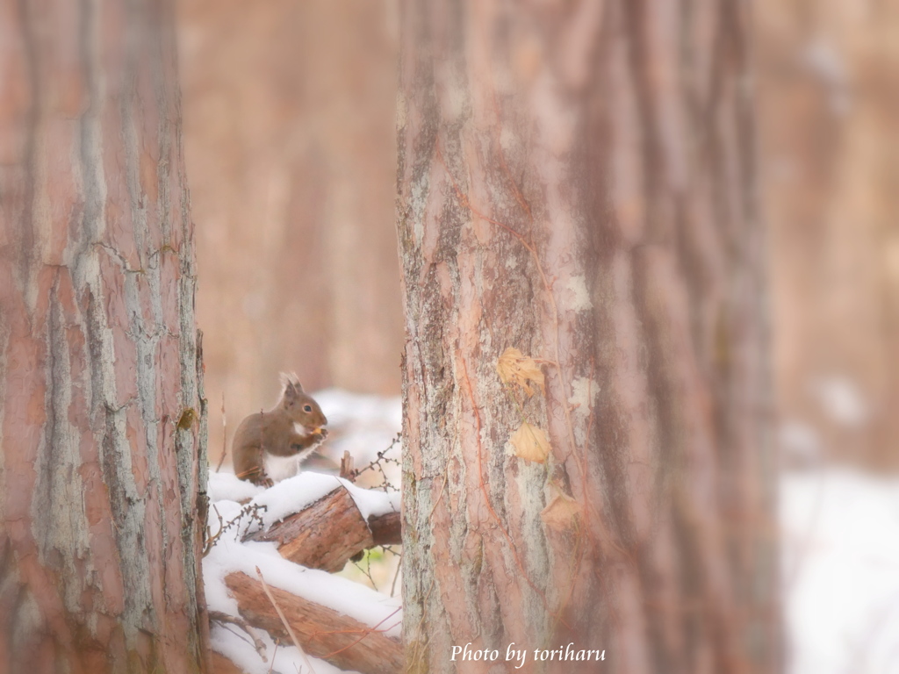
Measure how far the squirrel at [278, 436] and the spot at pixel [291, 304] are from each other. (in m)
0.30 m
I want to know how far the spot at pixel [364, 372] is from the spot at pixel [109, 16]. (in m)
1.03 m
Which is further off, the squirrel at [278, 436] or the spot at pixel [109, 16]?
the squirrel at [278, 436]
